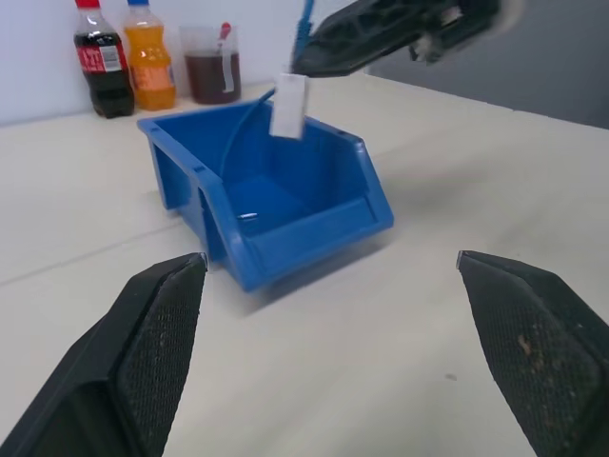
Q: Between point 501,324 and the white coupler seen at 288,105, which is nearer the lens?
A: point 501,324
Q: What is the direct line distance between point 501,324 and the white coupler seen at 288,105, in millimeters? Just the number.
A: 167
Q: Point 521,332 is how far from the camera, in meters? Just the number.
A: 0.074
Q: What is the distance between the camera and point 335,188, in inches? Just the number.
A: 11.6
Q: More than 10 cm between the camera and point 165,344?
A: no
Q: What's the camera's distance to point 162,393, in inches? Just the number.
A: 2.8
